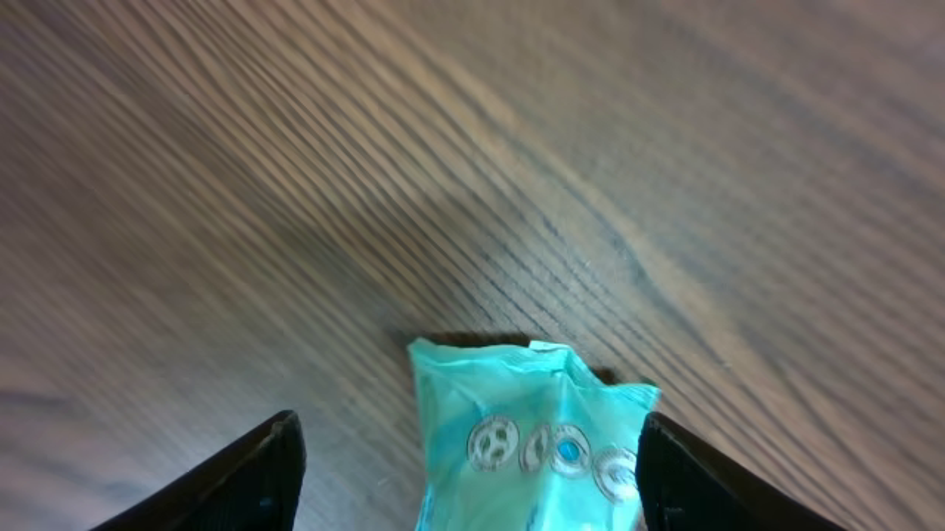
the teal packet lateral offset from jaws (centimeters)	right by 1.9
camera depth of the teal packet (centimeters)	15.2
